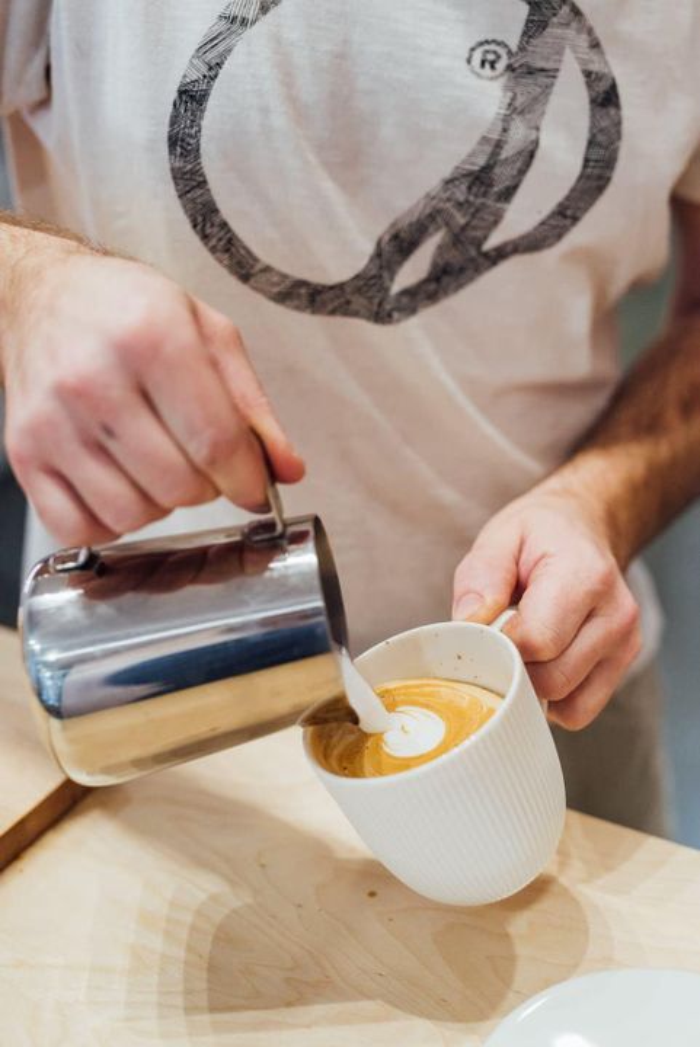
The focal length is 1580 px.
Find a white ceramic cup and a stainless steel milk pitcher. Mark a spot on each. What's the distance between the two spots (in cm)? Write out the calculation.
White ceramic cup: at (467, 785), depth ≈ 50.0 cm
Stainless steel milk pitcher: at (181, 644), depth ≈ 50.2 cm
Offset across the image ≈ 10.1 cm
Depth offset = 50.2 - 50.0 = 0.2 cm
Distance = √(offset across the image² + depth offset²) = √(10.1² + 0.2²) = 10.1 cm
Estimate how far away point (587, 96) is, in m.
0.677
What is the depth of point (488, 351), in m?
0.734
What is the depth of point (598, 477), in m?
0.736
